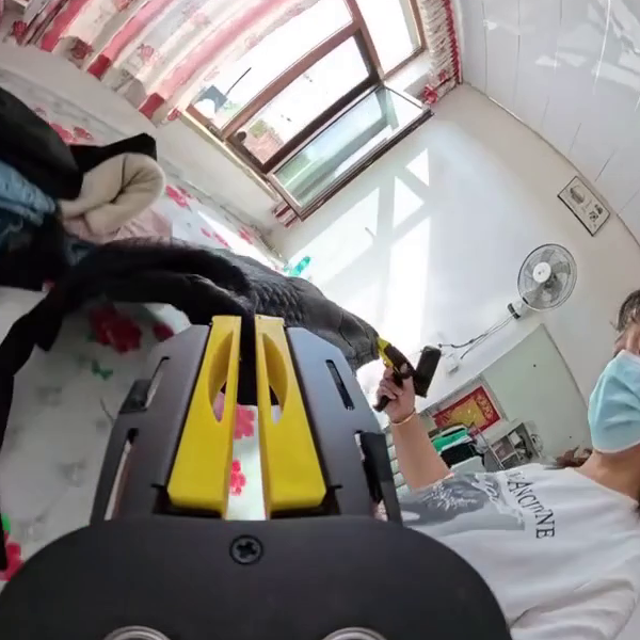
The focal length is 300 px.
The camera's distance to the point at (x=91, y=432) comes out to 1.2 feet.
The point at (x=262, y=224) appears at a camera distance of 8.3 feet.
Checking the point at (x=216, y=452) against the point at (x=479, y=243), the one with less depth is the point at (x=216, y=452).
The camera sees the point at (x=249, y=239) at a depth of 7.0 feet.
The point at (x=249, y=239) and the point at (x=479, y=243) sit about 5.6 feet from each other.
The point at (x=262, y=224) lies at a distance from the point at (x=454, y=308) of about 5.6 feet.
